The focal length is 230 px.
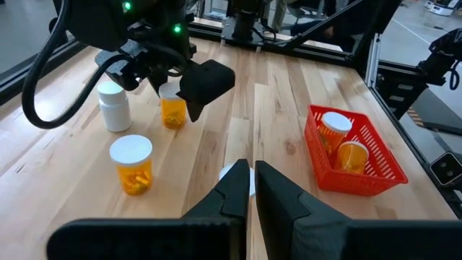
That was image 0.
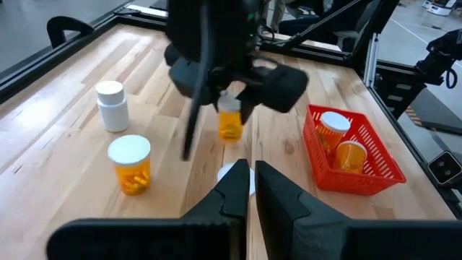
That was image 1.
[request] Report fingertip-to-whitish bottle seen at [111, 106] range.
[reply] Roughly 11.6 inches
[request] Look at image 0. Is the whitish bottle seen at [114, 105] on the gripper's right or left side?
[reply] Left
